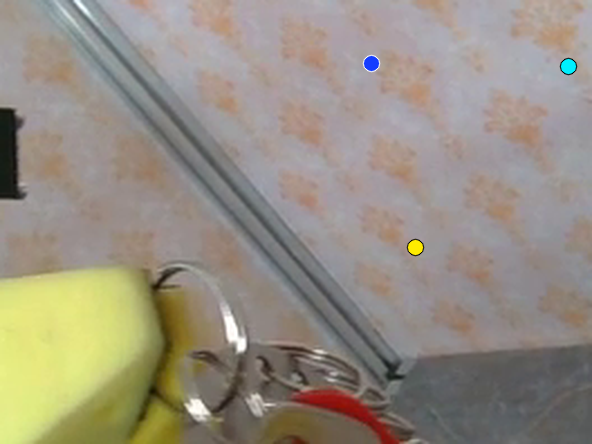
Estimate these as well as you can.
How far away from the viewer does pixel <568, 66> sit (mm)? 579 mm
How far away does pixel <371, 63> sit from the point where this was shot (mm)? 692 mm
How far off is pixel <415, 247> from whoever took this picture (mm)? 825 mm
